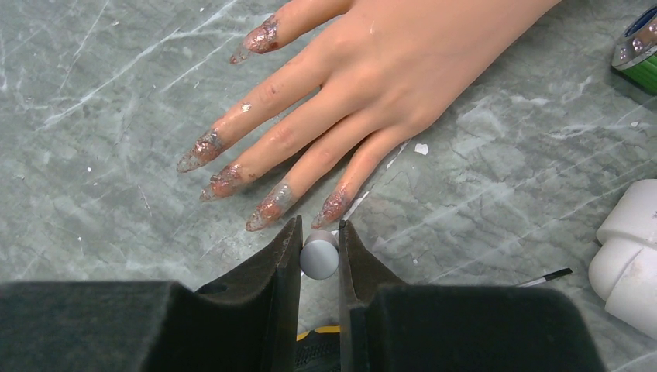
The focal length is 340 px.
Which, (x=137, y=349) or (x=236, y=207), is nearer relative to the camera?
(x=137, y=349)

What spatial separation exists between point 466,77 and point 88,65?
0.239 metres

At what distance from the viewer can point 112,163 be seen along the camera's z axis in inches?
8.41

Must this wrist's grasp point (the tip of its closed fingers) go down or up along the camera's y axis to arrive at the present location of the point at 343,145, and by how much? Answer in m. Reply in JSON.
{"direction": "up", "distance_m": 0.038}

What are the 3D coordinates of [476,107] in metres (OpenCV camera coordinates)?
(0.077, -0.042, 0.181)

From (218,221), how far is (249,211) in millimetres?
20

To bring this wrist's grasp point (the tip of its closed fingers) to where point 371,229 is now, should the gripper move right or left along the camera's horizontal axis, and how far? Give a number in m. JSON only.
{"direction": "right", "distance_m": 0.026}

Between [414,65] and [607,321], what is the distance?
0.154m

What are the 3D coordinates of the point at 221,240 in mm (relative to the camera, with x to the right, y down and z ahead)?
(-66, 33, 197)

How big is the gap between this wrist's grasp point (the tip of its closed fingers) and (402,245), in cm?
5.4

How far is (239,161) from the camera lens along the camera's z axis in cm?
17.3

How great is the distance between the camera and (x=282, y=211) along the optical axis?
0.591 feet

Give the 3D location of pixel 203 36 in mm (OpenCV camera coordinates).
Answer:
(-83, -94, 212)

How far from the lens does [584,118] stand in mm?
172

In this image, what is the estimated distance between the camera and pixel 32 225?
0.219m

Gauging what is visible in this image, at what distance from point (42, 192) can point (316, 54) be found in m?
0.206

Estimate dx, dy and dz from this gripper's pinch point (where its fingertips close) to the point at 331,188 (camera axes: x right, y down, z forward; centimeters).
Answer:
(0.4, -1.6, 3.9)

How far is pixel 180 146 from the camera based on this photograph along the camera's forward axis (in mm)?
207

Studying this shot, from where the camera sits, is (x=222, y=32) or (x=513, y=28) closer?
(x=513, y=28)

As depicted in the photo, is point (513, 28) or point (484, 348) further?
point (513, 28)

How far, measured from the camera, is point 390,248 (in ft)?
0.595

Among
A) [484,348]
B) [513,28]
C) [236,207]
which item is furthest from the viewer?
[236,207]

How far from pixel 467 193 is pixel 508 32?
0.078 metres

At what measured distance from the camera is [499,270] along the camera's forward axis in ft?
0.562

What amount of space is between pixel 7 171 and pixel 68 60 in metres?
0.086

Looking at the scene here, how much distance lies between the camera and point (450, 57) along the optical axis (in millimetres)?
149

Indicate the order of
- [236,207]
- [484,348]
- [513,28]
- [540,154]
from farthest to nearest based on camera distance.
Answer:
[236,207], [540,154], [513,28], [484,348]
